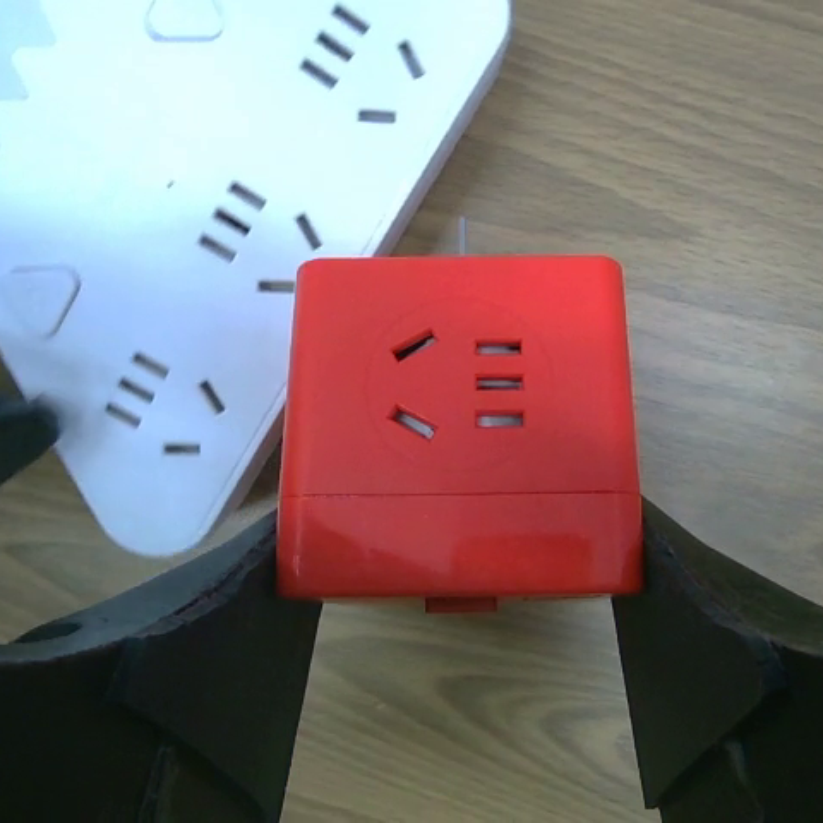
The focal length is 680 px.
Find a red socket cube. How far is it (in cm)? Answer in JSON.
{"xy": [460, 441], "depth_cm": 11.1}
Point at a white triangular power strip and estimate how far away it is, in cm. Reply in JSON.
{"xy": [192, 146], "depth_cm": 13.9}
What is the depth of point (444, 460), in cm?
11.0
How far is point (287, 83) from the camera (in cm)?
14.0
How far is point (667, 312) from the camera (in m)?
0.176
